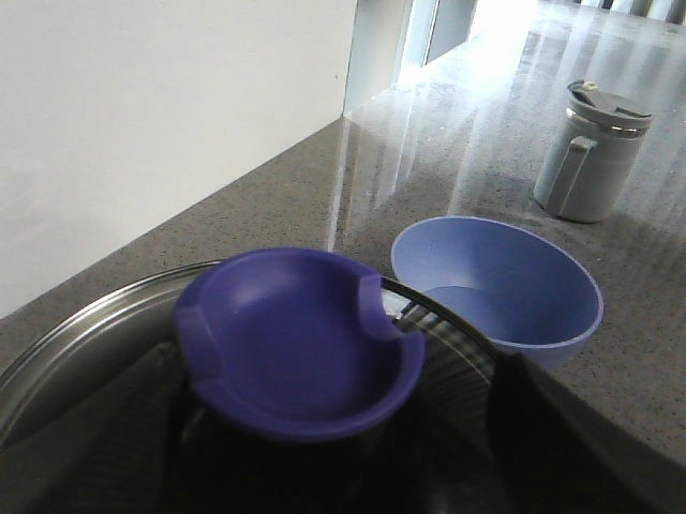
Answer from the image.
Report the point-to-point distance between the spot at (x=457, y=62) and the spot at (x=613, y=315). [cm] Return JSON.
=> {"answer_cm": 74.9}
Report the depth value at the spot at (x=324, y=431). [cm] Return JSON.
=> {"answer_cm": 10.8}
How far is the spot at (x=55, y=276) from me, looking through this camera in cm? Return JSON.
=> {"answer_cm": 39.3}
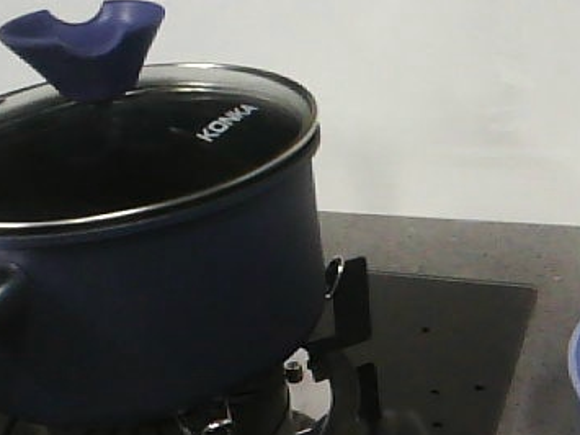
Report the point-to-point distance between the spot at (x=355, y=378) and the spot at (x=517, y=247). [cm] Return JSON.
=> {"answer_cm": 19.3}
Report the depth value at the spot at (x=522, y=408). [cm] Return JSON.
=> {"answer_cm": 38.0}
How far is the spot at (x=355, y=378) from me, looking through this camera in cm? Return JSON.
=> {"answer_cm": 39.9}
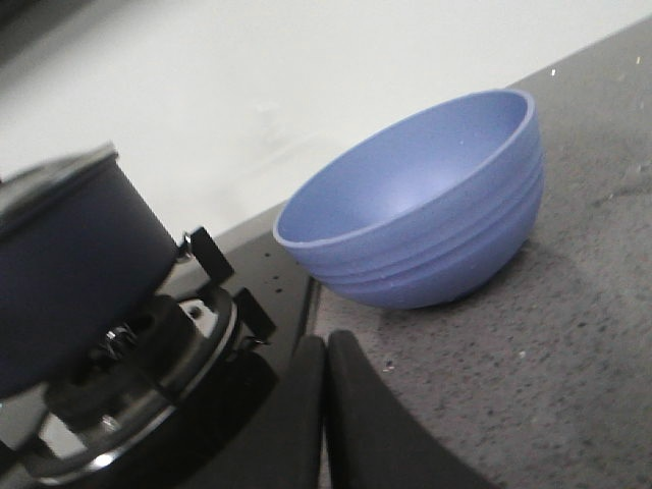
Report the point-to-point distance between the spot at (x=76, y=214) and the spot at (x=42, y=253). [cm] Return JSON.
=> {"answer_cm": 2.8}
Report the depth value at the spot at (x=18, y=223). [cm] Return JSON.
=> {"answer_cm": 26.9}
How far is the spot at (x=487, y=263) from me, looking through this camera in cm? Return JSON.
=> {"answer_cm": 22.7}
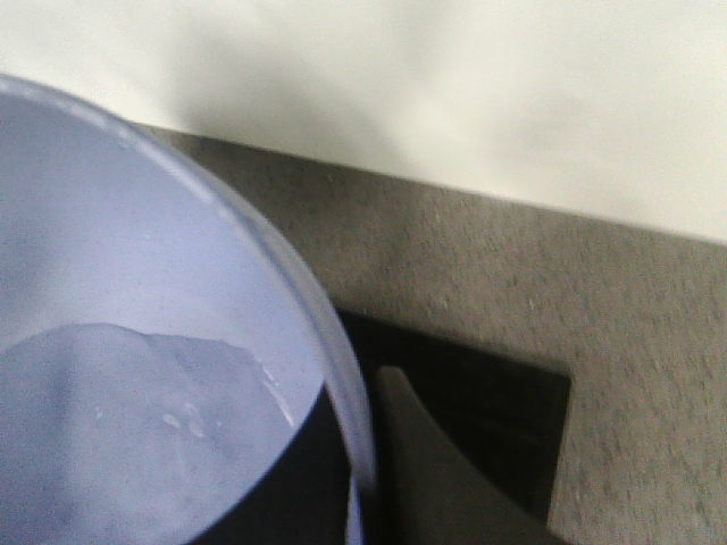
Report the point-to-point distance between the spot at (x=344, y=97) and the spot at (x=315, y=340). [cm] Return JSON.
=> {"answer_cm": 24.6}
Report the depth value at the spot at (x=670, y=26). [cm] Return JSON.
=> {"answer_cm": 24.6}
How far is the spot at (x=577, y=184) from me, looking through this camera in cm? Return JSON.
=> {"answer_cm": 35.9}
